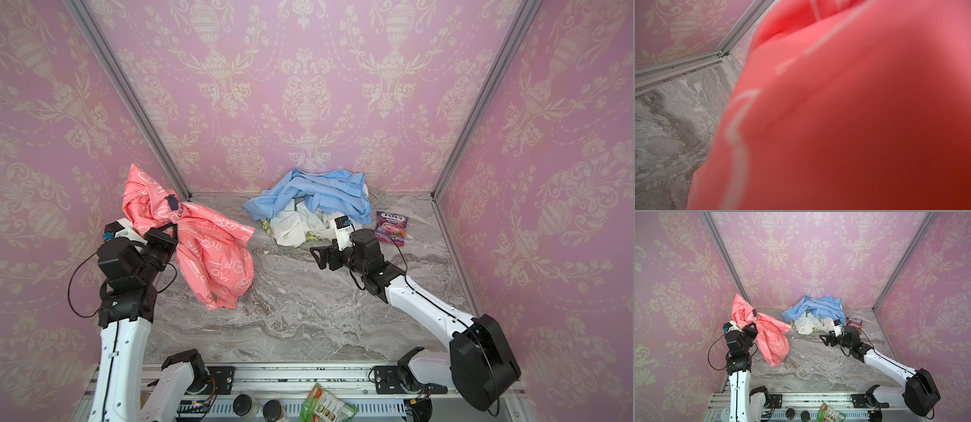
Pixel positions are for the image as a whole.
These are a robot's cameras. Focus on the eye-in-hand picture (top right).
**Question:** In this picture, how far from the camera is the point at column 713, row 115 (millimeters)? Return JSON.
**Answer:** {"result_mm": 362}

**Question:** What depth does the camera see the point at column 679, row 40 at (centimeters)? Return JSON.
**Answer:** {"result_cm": 32.2}

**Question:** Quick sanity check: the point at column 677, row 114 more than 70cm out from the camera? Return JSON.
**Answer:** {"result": false}

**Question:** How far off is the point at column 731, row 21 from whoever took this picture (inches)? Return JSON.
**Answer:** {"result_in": 16.4}

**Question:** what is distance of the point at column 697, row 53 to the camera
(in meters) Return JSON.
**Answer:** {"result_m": 0.434}

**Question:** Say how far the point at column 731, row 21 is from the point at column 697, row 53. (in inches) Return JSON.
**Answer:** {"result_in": 6.7}

